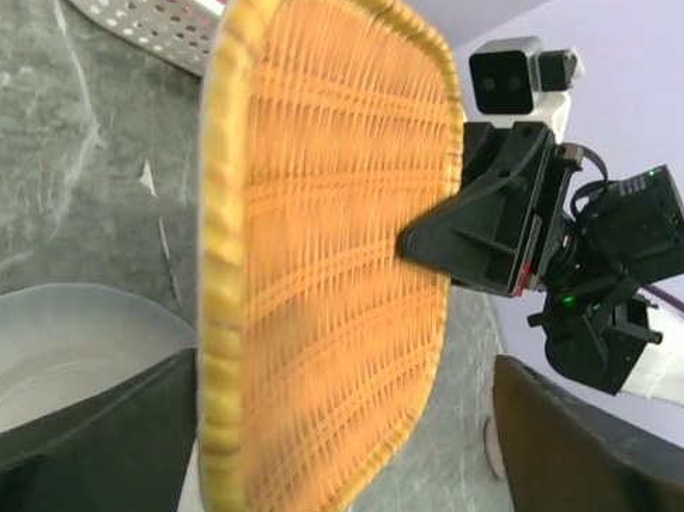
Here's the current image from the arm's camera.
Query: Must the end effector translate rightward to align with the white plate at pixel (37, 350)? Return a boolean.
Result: False
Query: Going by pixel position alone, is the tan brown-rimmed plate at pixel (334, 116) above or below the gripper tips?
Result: Above
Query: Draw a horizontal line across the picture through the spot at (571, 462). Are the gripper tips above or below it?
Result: Above
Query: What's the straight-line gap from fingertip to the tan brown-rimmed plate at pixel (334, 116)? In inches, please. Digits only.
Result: 3.9
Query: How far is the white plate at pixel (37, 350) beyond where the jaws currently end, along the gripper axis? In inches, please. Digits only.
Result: 2.1
